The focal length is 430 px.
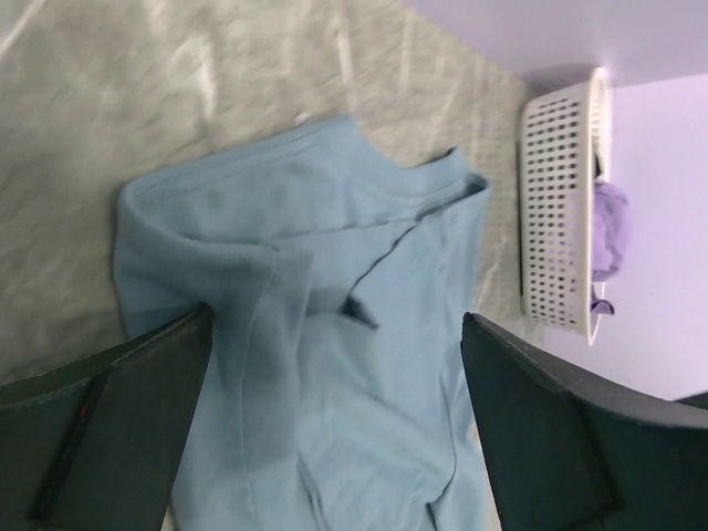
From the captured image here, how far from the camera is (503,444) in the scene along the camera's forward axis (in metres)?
0.107

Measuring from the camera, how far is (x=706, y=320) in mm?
652

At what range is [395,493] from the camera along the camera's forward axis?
0.298 m

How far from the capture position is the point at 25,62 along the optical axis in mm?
119

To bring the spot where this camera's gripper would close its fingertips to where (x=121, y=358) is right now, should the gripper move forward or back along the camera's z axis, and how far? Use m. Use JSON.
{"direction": "back", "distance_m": 0.053}

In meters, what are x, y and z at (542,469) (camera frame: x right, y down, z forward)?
(0.038, 0.040, 0.085)

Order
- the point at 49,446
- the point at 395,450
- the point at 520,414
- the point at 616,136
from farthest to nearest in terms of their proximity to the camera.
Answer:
the point at 616,136 → the point at 395,450 → the point at 520,414 → the point at 49,446

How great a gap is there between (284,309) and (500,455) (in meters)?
0.102

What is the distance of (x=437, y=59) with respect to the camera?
340mm

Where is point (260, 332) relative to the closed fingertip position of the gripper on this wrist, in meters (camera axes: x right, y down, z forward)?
(-0.030, 0.008, 0.022)

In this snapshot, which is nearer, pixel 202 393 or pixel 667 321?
pixel 202 393

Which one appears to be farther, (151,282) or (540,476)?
(151,282)

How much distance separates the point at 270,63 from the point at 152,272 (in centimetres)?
11.0

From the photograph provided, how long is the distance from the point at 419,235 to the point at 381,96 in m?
0.095

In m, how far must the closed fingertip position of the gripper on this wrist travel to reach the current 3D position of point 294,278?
0.041

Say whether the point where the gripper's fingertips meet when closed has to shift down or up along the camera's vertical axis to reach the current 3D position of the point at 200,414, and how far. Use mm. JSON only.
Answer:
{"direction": "down", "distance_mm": 38}

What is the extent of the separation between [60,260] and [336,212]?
0.138m

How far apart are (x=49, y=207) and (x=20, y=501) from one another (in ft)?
0.287

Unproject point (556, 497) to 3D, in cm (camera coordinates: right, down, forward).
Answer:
(3.8, 4.2, 7.9)

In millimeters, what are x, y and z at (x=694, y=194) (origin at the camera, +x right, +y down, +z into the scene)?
(506, -110, 633)

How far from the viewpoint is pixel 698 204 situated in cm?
63.3

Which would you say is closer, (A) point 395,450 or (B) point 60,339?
(B) point 60,339

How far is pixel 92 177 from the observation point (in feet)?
0.442

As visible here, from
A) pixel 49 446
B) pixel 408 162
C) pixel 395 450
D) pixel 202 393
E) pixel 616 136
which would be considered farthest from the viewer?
pixel 616 136

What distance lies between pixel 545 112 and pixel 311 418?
47.1cm

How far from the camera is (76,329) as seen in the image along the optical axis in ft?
0.437

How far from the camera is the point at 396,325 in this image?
0.289 m
